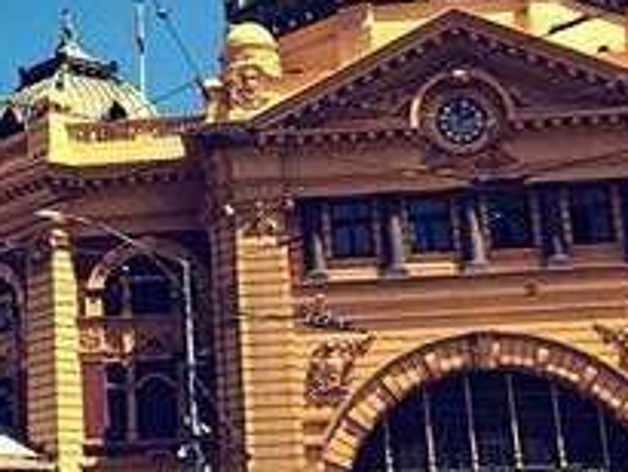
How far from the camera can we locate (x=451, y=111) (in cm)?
4402

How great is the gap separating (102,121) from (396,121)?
10.7 meters

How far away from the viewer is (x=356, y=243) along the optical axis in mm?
43911

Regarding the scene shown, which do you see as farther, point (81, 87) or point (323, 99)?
point (81, 87)

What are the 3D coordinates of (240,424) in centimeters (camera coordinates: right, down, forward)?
(-215, 548, 4199)

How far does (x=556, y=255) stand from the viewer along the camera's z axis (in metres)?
43.5

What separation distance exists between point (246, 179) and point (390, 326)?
612 cm

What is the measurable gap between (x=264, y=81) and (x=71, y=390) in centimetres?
1162

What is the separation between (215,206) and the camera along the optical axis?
4438 centimetres

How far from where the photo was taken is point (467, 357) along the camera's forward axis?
42.7 metres

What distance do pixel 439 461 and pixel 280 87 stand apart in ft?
41.3

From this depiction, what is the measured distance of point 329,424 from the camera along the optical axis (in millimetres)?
41949

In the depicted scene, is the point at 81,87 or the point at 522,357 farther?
the point at 81,87

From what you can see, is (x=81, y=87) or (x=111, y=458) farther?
(x=81, y=87)

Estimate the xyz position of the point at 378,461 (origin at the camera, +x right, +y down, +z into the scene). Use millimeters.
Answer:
(1807, 6519, 42442)

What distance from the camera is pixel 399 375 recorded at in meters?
42.5

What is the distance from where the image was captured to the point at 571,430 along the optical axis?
43.0 m

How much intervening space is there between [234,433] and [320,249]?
19.8 feet

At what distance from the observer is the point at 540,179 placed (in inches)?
1729

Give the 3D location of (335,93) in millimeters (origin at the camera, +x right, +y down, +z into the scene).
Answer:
(613, -4278, 43620)

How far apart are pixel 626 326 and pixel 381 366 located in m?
7.09
